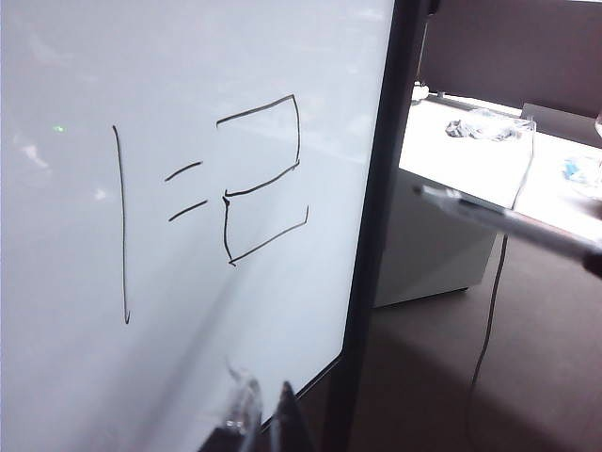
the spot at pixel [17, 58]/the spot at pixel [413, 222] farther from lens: The spot at pixel [413, 222].
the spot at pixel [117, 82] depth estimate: 215 millimetres.
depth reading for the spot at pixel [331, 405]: 663 millimetres.
